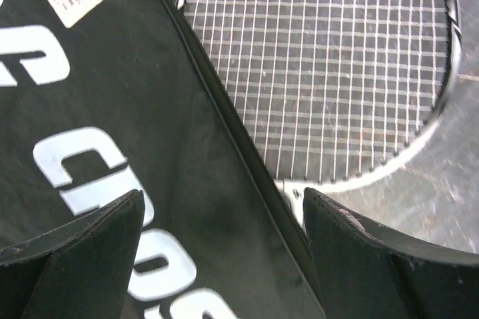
Q: Could you check whether the gripper is right or left of the white-framed racket at (332, 92) in this image?
A) right B) left
A: B) left
Q: Tell me: right or left, which direction moves the gripper away from the black CROSSWAY cover at (72, 132)?
A) left B) right
A: B) right
Q: Is 13 centimetres forward too far, in the sense that the gripper's fingertips would go past the white-framed racket at (332, 92)?
A) Yes B) No
A: A) Yes
